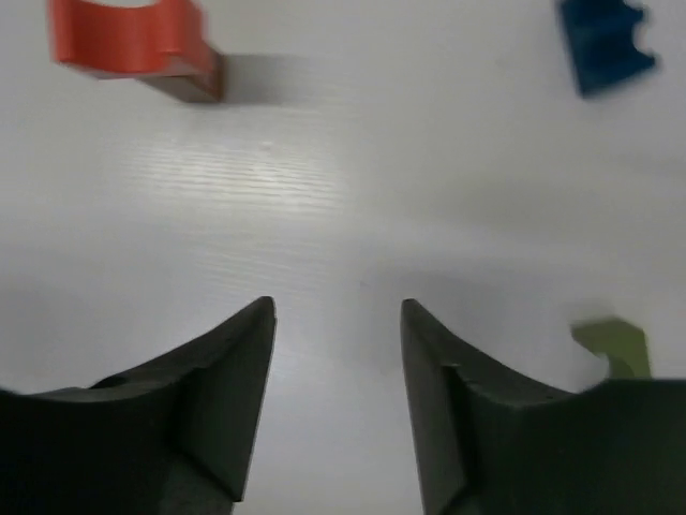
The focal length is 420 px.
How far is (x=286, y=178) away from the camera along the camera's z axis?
271mm

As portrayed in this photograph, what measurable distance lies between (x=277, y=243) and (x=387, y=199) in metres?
0.077

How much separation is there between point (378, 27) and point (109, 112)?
0.183 m

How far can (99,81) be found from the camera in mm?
273

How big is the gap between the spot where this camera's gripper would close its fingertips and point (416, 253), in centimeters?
13.1

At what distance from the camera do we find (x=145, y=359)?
295mm

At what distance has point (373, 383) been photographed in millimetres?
284

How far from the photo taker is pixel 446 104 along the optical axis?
258 mm

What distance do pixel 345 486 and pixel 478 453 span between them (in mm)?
270

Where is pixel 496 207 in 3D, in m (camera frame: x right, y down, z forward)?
(0.090, -0.029, 0.263)

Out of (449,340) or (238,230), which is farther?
(238,230)

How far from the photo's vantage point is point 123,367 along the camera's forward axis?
0.297m

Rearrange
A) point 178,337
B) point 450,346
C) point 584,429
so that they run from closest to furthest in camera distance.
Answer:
point 584,429 < point 450,346 < point 178,337

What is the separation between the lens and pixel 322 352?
28.4cm

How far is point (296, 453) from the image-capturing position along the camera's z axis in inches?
11.61

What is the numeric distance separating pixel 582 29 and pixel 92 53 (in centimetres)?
24.8

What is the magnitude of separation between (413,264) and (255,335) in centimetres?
16.0

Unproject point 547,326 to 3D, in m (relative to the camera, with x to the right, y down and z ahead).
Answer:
(0.125, 0.047, 0.270)

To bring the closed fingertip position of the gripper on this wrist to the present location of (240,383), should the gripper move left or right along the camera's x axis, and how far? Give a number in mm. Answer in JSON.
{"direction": "left", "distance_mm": 24}

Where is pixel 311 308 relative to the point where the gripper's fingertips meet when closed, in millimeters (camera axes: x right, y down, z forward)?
(-22, 17, 131)

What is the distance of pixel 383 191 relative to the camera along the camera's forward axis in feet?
0.877

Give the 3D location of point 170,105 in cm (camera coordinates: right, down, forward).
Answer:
(-11.8, -9.7, 27.1)

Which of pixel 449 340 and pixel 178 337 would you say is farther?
pixel 178 337

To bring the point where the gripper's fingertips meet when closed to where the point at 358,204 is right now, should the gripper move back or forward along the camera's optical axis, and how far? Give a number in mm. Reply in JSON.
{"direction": "forward", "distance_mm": 120}

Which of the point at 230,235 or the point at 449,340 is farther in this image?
the point at 230,235

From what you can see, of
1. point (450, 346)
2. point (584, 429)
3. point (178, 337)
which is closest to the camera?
point (584, 429)

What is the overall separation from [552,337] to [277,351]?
18.2 cm
